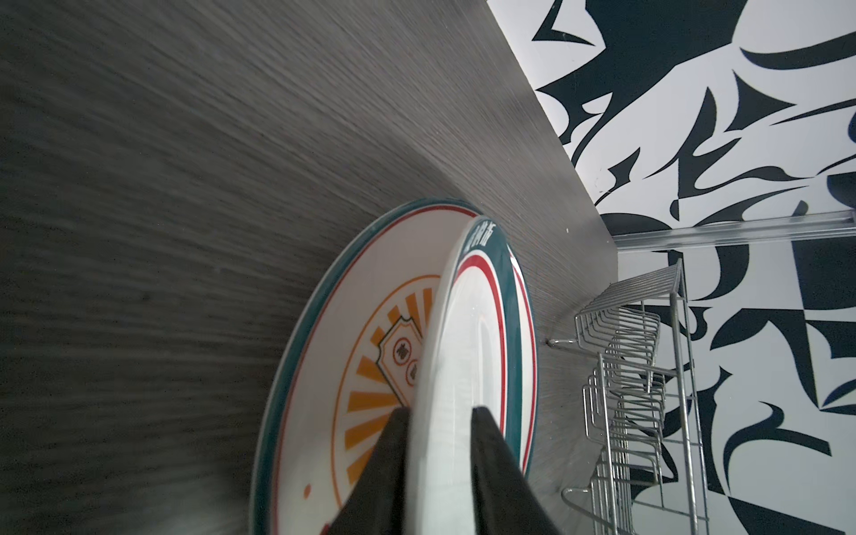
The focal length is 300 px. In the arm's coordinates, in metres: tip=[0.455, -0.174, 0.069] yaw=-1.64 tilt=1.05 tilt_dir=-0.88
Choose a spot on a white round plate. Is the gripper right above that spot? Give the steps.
White round plate: at (346, 374)
Where the gripper would land: (353, 404)
Error right in the picture ≈ -0.005 m
Error up in the picture ≈ 0.012 m
Picture right, in the arm's axes = (cos(yaw), sin(yaw)) = (cos(-1.64), sin(-1.64)) = (-0.069, -0.998)
Picture up, in the arm's axes = (-sin(yaw), cos(yaw)) = (0.998, -0.069)
Move = error right × picture right + error up × picture up = -0.005 × (-0.069, -0.998) + 0.012 × (0.998, -0.069) = (0.012, 0.004) m
New position = tip + move = (0.455, -0.174) + (0.012, 0.004) = (0.467, -0.170) m
Length of the move = √(0.012² + 0.004²) = 0.013 m
Lined up (within 0.02 m)? 0.013 < 0.02, so yes
